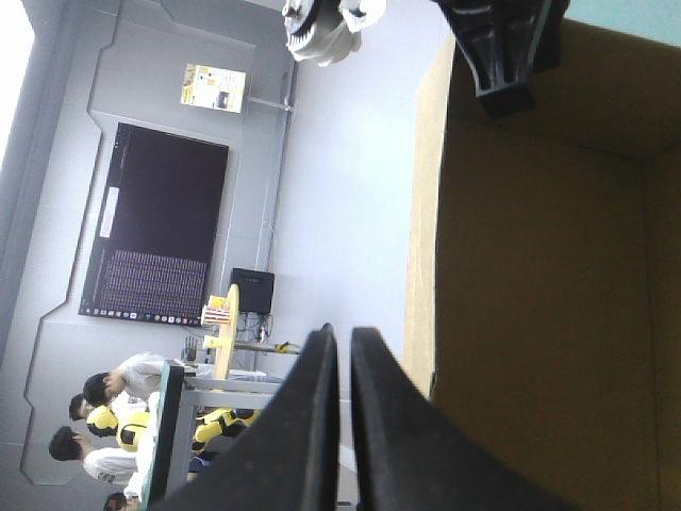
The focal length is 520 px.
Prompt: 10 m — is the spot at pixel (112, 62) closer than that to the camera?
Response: Yes.

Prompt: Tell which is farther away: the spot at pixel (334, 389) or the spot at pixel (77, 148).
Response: The spot at pixel (77, 148).

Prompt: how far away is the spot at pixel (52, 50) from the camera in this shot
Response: Approximately 5.44 m.

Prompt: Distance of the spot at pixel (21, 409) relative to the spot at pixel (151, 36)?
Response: Approximately 3.97 m.

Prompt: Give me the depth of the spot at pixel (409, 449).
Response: Approximately 0.07 m.

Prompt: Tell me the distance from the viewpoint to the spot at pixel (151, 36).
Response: Approximately 5.82 m.

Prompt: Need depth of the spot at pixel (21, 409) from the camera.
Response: Approximately 4.85 m.

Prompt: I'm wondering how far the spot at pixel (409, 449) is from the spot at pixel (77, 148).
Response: Approximately 6.03 m.

